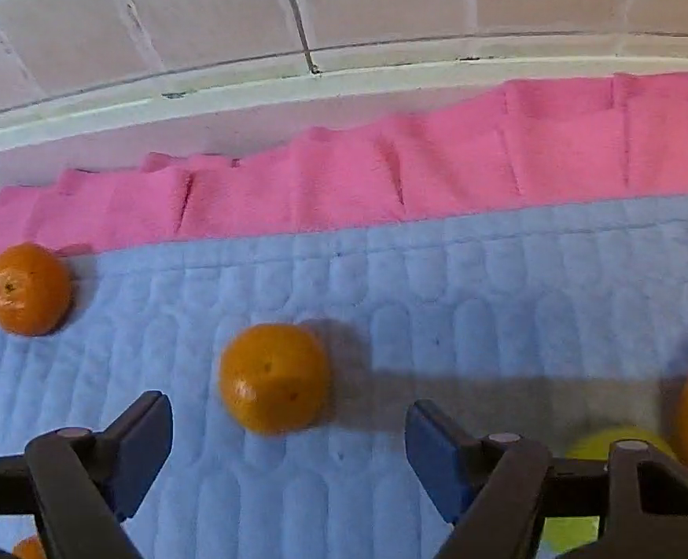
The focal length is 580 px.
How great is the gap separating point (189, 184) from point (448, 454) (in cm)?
20.1

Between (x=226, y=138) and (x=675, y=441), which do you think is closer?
(x=675, y=441)

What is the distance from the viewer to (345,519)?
18.8cm

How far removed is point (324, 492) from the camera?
194 millimetres

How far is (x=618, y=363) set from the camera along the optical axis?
0.199 m

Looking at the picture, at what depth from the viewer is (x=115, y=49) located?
0.253m

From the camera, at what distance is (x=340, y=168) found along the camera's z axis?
0.255m

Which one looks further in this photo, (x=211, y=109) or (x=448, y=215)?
(x=211, y=109)

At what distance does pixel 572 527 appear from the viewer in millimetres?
138

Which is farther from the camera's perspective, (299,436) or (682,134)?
(682,134)

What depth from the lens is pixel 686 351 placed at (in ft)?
0.645

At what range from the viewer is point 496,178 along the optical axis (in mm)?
243

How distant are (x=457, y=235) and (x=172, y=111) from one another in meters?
0.153

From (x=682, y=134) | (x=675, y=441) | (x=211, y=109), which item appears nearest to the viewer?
(x=675, y=441)

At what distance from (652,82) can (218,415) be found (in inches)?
9.43

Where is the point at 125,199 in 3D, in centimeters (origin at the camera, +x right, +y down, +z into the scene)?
(-10.5, -3.9, 26.7)

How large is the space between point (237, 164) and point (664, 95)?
206 mm

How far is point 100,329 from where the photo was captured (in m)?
0.238

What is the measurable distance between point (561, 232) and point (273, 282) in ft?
0.392

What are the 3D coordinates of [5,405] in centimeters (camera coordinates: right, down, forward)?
(-14.8, 5.7, 22.5)

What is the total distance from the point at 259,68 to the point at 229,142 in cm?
4.1

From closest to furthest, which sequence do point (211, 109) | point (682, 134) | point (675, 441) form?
point (675, 441) < point (682, 134) < point (211, 109)

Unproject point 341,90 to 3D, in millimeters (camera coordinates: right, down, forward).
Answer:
(0, -88, 264)
